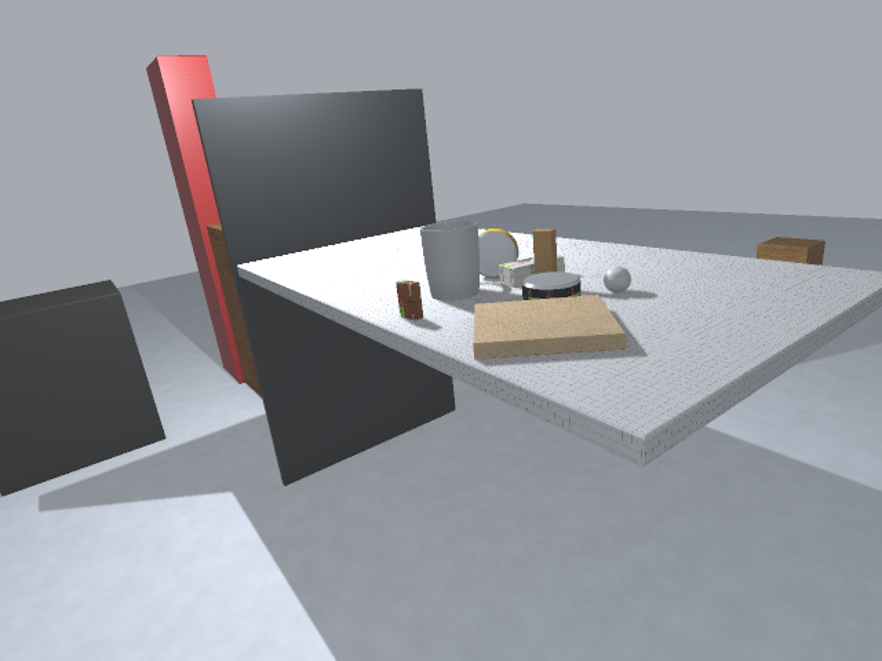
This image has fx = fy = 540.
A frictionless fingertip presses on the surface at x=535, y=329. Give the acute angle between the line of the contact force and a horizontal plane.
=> 90 degrees.
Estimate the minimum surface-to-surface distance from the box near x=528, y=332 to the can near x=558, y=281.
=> 8 mm.
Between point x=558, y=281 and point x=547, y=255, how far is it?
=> 83 mm.
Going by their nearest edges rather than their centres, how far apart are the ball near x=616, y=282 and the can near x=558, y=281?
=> 40 mm.
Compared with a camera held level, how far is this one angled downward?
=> 20 degrees.
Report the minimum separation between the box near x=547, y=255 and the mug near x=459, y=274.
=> 86 mm.
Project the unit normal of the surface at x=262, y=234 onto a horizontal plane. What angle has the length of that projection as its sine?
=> 90 degrees.
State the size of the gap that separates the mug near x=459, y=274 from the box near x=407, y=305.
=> 70 mm.
